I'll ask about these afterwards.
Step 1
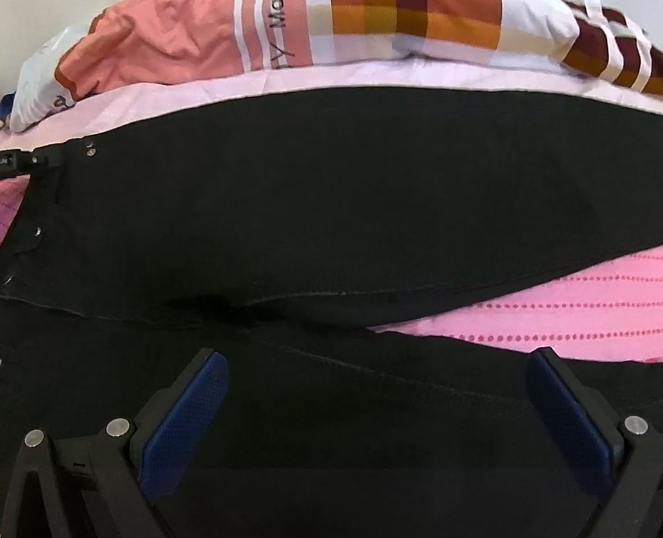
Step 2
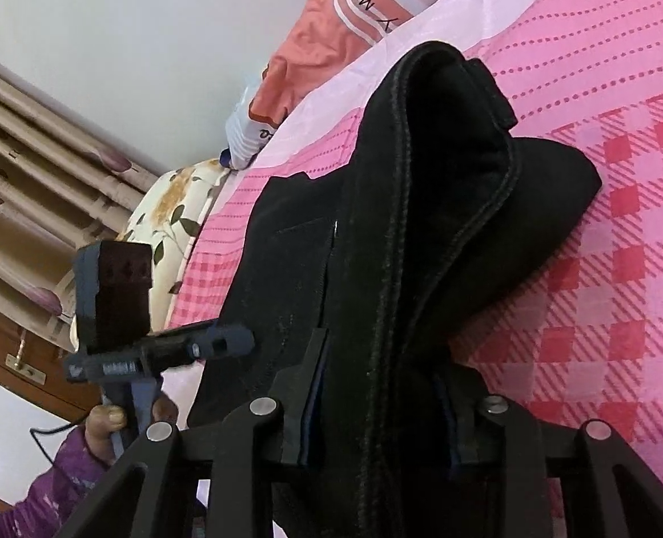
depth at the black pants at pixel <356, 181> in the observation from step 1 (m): 0.180
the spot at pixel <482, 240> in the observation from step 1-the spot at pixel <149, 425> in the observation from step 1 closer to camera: spot at pixel <149, 425> in the observation from step 1
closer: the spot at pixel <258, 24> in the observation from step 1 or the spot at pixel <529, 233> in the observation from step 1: spot at pixel <529, 233> in the observation from step 1
